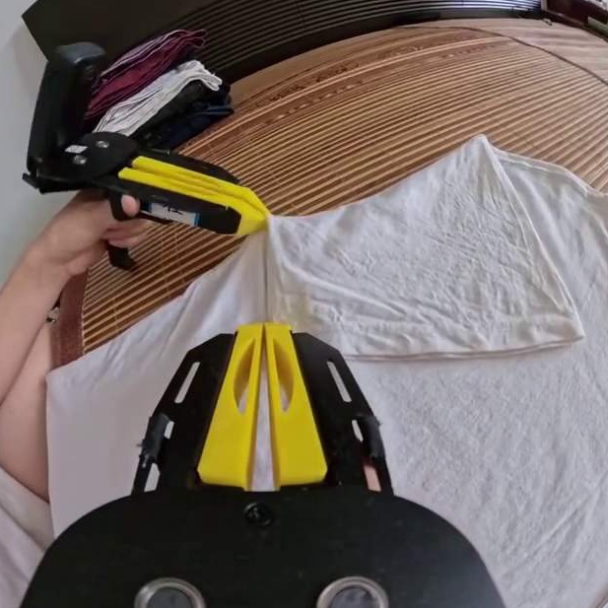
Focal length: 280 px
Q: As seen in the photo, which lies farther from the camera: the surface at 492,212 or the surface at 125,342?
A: surface at 125,342
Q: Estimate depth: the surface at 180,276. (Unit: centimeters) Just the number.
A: 33.3
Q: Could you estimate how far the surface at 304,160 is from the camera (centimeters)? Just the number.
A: 37.9
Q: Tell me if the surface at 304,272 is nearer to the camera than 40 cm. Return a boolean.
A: True
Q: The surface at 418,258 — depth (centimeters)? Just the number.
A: 26.0
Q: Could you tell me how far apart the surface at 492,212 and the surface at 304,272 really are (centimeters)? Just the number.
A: 21.9
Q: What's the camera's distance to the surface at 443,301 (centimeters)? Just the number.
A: 23.6
